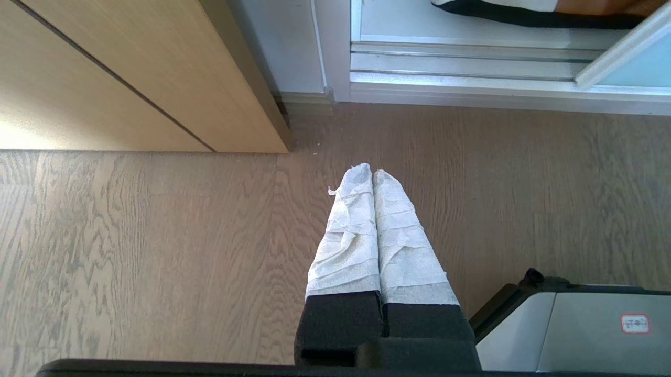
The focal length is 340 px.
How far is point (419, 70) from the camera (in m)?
0.693
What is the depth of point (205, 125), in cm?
57.1
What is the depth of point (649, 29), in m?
0.506
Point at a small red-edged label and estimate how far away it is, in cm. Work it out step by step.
Position in the image: (635, 322)
Edges: (620, 323), (649, 323)
Span in pixels = 649 - 620 = 29 px
Actual span ≈ 3.4 cm
Depth = focal length · actual span / span in pixels = 340 · 3.4 / 29 = 39.9 cm
